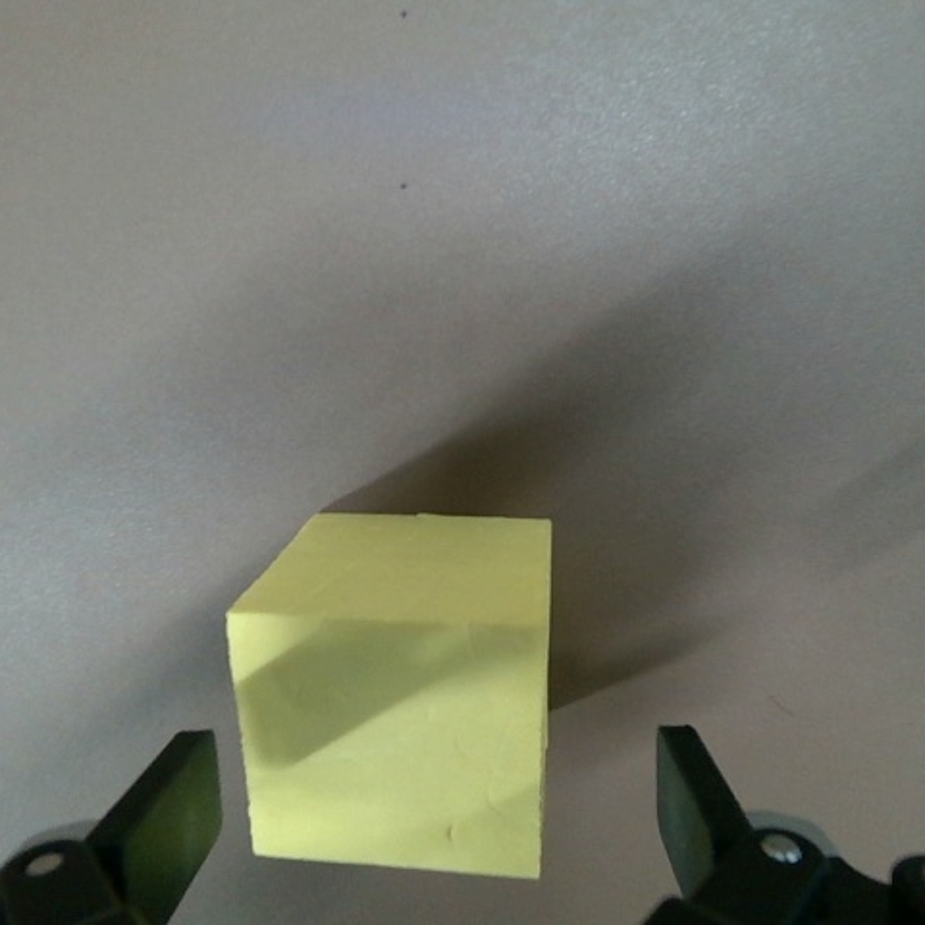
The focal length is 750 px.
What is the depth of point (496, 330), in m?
0.183
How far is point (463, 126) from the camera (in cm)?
17.1
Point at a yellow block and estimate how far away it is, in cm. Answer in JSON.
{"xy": [392, 636], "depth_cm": 14.6}
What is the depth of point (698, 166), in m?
0.169
